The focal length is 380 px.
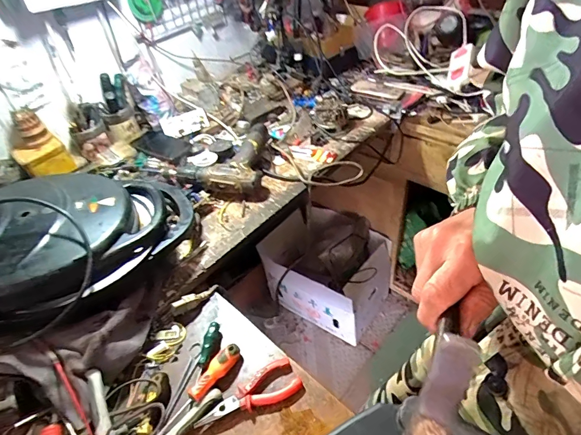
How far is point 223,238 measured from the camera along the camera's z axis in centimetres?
72.0

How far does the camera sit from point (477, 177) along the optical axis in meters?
0.351

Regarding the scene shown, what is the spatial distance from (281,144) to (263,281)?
70.1 centimetres

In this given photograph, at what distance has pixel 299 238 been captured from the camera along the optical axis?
150.7 centimetres

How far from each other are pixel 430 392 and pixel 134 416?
438mm

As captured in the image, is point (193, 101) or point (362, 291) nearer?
point (193, 101)

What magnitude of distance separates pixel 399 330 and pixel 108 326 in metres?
1.117

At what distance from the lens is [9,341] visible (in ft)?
1.790

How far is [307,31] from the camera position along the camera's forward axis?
3.835ft

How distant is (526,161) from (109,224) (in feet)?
1.879

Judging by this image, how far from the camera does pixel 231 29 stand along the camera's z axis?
1.279 m

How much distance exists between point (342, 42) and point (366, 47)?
79mm

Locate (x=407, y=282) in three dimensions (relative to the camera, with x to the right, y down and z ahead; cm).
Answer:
(45.2, 25.1, 147.0)

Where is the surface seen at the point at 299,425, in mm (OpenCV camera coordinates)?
(11, 270, 492)

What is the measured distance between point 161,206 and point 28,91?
0.560 meters

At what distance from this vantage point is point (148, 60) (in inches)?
43.08

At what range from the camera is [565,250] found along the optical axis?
0.219m

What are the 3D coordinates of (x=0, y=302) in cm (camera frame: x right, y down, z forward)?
(-39.2, 11.5, 51.4)

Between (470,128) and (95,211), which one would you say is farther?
(470,128)

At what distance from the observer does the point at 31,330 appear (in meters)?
0.546

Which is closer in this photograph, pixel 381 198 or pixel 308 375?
pixel 308 375

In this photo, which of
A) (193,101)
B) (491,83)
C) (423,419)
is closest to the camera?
(423,419)

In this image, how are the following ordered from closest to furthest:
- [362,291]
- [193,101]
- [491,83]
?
1. [491,83]
2. [193,101]
3. [362,291]
